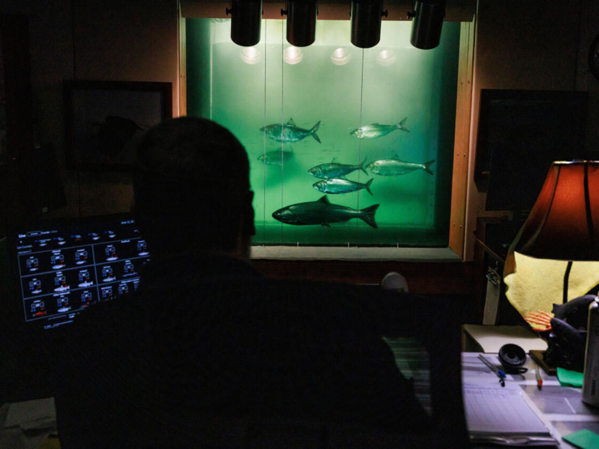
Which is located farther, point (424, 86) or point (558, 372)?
point (424, 86)

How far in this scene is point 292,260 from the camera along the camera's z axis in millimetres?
3449

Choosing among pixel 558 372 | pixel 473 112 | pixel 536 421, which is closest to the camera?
pixel 536 421

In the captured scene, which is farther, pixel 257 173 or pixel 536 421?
pixel 257 173

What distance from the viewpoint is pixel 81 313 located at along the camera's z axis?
2.08 ft

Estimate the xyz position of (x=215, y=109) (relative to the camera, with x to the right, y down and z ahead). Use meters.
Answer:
(-0.63, -0.86, 3.71)

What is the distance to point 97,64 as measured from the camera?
339cm

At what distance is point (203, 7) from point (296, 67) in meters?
0.76

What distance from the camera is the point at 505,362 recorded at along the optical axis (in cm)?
145

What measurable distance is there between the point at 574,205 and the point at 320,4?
2501mm

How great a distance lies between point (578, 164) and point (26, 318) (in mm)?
1587

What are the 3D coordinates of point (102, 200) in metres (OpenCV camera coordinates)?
(-1.38, -0.17, 3.48)

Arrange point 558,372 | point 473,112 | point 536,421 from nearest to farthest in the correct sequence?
point 536,421 → point 558,372 → point 473,112

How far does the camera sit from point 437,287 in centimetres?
345

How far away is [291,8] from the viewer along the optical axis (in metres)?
2.93

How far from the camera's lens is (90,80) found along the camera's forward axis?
3357mm

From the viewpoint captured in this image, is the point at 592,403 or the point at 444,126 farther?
the point at 444,126

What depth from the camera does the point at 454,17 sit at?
3361 millimetres

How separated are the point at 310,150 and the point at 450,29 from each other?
137cm

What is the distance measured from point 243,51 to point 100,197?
1.48 meters

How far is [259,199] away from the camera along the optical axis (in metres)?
3.75

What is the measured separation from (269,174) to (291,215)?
40cm

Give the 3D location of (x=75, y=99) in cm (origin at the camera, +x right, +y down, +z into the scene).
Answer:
(-151, -84, 335)
